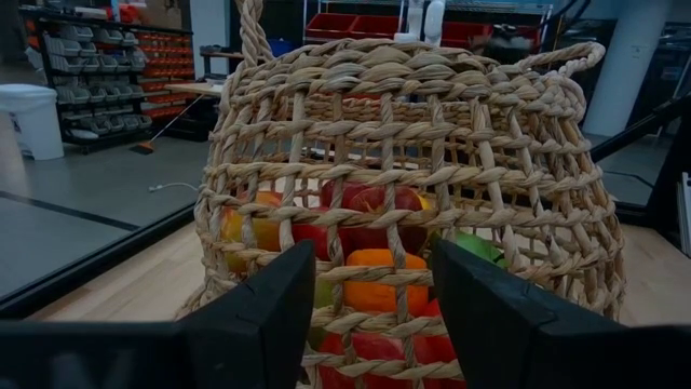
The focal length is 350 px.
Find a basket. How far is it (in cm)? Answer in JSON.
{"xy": [502, 173], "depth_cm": 15.1}
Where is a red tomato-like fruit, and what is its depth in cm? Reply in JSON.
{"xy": [375, 346], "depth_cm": 15.8}
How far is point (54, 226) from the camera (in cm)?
218.8
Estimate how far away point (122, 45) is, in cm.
382.9
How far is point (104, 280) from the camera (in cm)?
38.4
